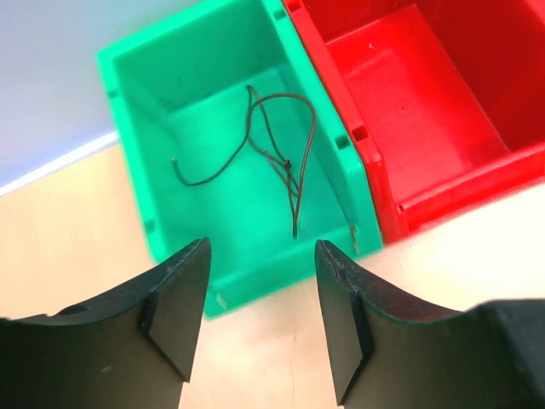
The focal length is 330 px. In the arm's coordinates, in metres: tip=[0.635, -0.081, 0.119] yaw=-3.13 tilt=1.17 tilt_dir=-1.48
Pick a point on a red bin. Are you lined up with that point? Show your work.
Red bin: pixel (434, 83)
Going straight down, the gripper lands at: (280, 259)
Gap right in the image ≈ 0.113 m
Gap up in the image ≈ 0.132 m
Image right, in the arm's axes = (cos(yaw), sin(yaw)) = (cos(-3.13), sin(-3.13)) = (-1.000, -0.012)
Image up, in the arm's axes = (-sin(yaw), cos(yaw)) = (0.012, -1.000)
Move = gap right * image right + gap up * image up = 0.113 * (-1.000, -0.012) + 0.132 * (0.012, -1.000) = (-0.111, -0.133) m
New position = tip + move = (0.635, -0.081) + (-0.111, -0.133) = (0.524, -0.214) m
Distance to move = sqrt((-0.111)^2 + (-0.133)^2) = 0.173 m
Lined up (within 0.02 m)? 0.173 >= 0.02, so no
